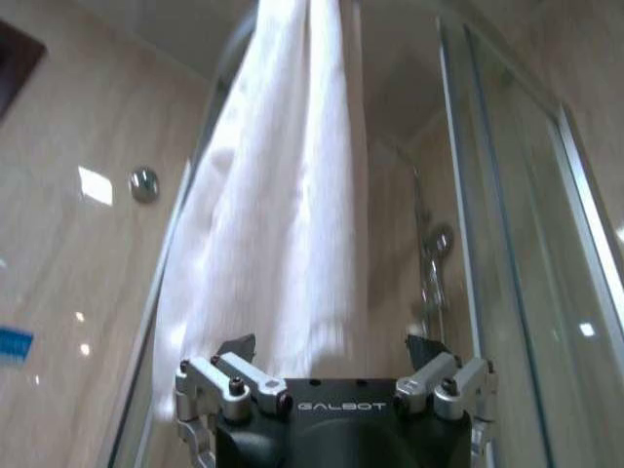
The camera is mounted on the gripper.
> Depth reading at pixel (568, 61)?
96.2 centimetres
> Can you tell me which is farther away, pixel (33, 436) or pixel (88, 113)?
pixel (88, 113)
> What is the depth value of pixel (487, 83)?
75.2 centimetres
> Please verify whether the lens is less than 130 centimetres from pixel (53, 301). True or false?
true
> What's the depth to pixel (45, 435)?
78.0 centimetres
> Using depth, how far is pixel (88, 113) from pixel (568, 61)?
154.5 centimetres
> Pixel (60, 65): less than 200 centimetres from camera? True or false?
true
